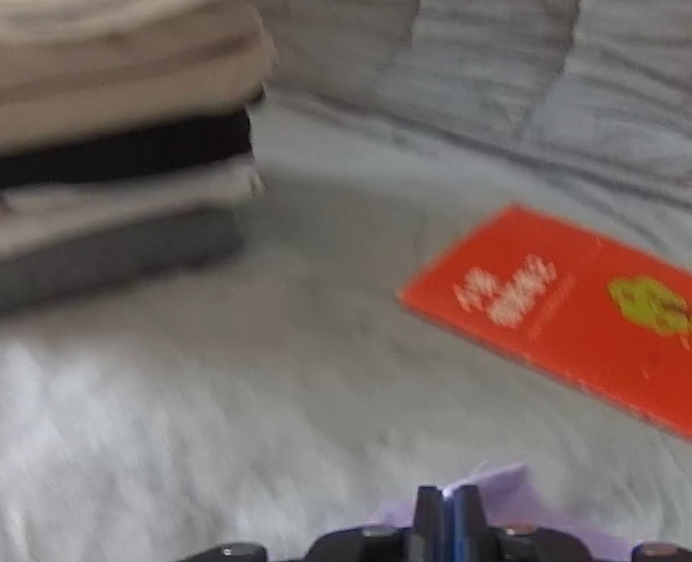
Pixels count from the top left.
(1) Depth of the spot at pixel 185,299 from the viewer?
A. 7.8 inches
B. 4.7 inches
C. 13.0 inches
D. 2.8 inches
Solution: C
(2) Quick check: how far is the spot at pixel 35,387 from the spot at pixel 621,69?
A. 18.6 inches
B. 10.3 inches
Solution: A
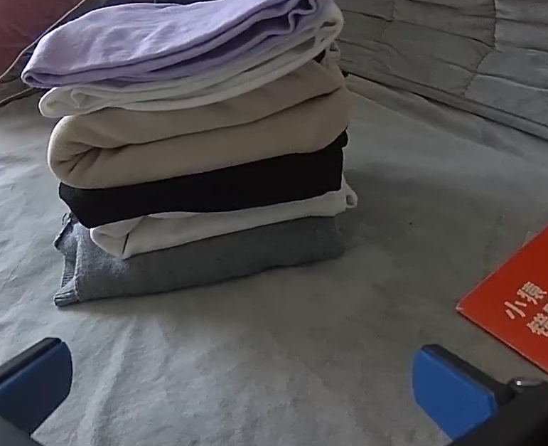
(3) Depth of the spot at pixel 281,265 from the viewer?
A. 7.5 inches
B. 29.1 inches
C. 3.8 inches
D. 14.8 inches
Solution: D
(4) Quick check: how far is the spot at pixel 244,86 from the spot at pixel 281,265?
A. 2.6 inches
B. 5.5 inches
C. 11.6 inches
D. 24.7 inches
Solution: B
